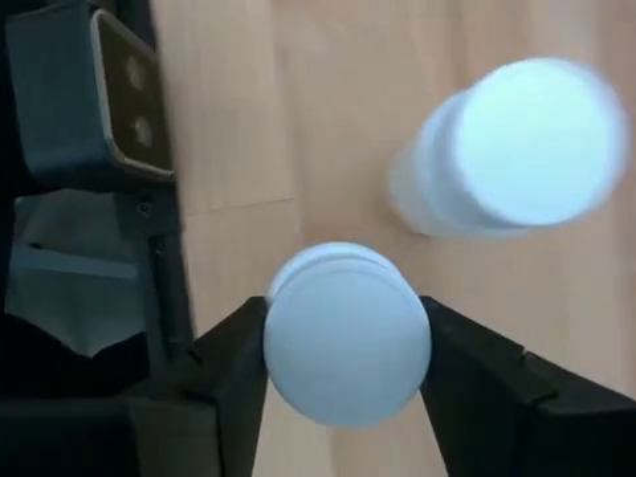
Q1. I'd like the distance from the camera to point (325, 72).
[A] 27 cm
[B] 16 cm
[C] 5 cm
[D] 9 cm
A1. B

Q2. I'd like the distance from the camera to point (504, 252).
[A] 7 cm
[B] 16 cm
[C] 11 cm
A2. B

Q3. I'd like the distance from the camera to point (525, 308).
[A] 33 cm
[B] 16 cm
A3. B

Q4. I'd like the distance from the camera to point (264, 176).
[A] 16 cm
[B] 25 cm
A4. A

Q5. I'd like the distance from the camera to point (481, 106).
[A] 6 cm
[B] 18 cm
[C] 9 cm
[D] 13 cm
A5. C

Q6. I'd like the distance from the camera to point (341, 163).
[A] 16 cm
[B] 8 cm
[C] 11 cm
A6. A

